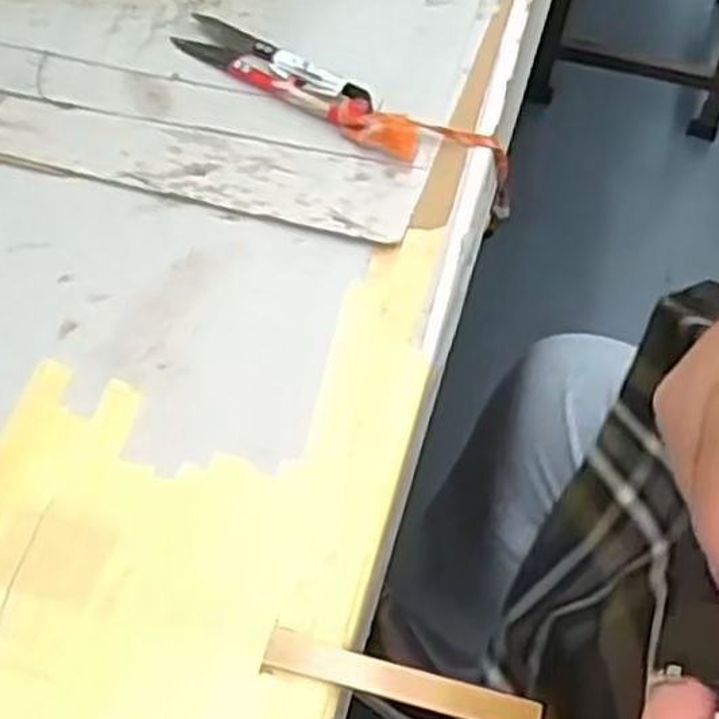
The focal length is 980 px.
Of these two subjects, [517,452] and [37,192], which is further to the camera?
[517,452]

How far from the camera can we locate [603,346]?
0.66 meters

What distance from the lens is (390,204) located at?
38.1 cm

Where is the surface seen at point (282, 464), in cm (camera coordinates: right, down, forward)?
(-2.5, 3.5, 32.6)

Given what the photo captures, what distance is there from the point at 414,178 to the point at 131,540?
177 mm

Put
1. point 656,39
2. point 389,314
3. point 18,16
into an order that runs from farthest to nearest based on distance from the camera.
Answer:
point 656,39 → point 18,16 → point 389,314

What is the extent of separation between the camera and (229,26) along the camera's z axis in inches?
17.16

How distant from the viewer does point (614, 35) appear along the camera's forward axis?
159.5 centimetres

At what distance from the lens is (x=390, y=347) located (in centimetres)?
34.9

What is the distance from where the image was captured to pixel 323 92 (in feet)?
1.34

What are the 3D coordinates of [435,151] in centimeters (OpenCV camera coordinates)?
(3.1, -8.5, 39.4)

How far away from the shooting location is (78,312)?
362mm

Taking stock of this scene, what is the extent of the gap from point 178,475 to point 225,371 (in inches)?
1.62

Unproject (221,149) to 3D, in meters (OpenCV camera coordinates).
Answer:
(-0.057, -0.087, 0.400)

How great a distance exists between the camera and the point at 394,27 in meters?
0.43

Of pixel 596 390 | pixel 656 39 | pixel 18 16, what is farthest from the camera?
pixel 656 39

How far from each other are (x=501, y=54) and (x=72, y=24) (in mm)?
199

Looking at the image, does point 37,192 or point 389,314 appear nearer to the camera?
point 389,314

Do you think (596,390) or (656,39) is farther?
(656,39)

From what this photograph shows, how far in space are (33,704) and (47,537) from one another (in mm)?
50

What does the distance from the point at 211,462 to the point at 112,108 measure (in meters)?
0.18

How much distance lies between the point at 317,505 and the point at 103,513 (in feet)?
0.23

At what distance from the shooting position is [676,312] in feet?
1.19
